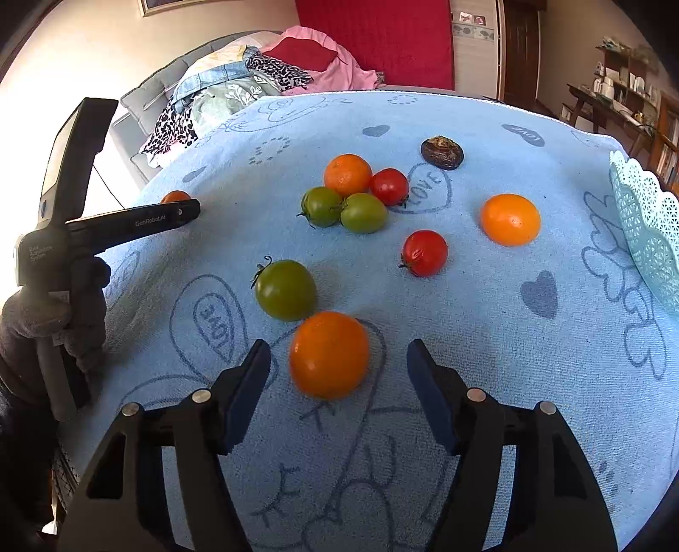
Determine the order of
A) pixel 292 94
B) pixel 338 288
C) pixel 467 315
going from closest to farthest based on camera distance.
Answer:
pixel 467 315 → pixel 338 288 → pixel 292 94

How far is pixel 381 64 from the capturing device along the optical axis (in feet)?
7.055

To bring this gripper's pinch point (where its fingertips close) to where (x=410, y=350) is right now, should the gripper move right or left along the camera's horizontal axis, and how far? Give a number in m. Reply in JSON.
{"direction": "right", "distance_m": 0.031}

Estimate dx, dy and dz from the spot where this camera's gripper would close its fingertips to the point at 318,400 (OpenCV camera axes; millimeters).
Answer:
(-10, 25, -8)

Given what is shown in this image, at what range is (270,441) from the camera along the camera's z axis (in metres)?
0.111

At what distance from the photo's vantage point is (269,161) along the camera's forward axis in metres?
0.264

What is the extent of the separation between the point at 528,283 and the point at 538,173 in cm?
15.5

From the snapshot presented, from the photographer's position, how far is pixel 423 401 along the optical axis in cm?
8.7

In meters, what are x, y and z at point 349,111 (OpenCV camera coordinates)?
(0.019, -0.245, 0.326)

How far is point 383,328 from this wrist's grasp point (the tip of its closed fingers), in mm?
27

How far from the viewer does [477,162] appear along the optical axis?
216 mm

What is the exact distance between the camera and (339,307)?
0.150 meters

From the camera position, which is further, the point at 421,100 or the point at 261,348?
the point at 421,100

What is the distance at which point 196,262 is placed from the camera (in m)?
0.188

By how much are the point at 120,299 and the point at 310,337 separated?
20.1 cm

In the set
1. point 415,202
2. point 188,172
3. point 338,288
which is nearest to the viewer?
point 338,288

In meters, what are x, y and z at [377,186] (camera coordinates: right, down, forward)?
(0.030, -0.068, 0.182)

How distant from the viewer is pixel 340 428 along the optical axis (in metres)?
0.111

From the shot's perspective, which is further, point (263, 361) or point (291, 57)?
point (291, 57)

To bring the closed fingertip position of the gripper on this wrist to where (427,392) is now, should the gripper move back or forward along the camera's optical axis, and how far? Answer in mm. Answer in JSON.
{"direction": "back", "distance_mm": 44}

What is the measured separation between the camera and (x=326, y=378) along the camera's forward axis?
0.337 feet

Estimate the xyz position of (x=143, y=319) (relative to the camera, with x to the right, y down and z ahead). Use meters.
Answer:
(-0.152, 0.032, 0.163)

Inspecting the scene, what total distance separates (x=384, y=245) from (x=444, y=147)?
0.122 m

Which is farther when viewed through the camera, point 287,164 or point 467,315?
point 287,164

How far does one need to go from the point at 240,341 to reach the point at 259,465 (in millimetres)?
74

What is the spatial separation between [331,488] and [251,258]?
0.508ft
